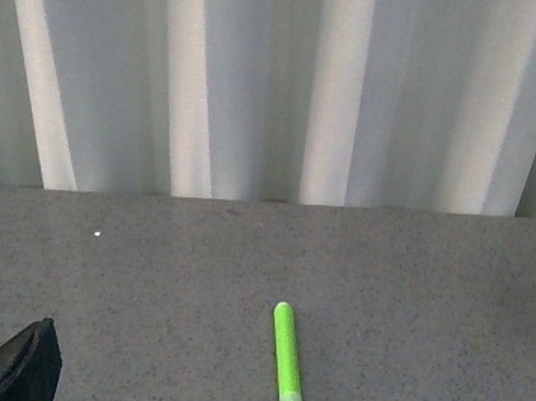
Input: Along the gripper's forward direction, how far do the fingertips have left to the green marker (mm)?
Output: 232 mm.
Input: End effector frame, image vertical: up or down toward the green marker?
Output: The gripper should go down.
